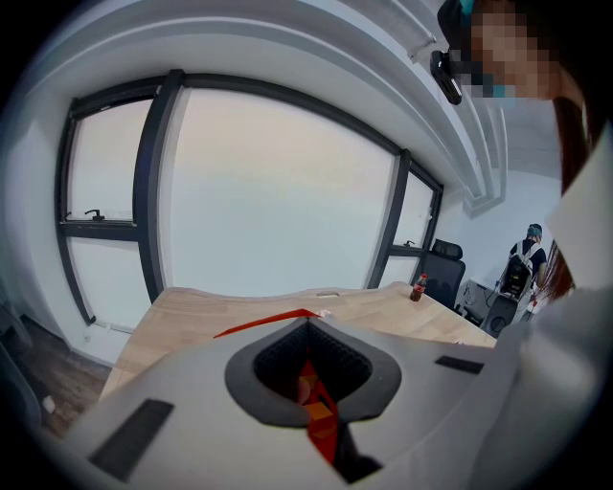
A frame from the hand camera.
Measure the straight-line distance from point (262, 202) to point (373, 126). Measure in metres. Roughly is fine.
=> Around 0.93 m.
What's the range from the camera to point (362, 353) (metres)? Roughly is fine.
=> Around 0.06 m.
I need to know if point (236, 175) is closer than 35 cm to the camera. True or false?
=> False.
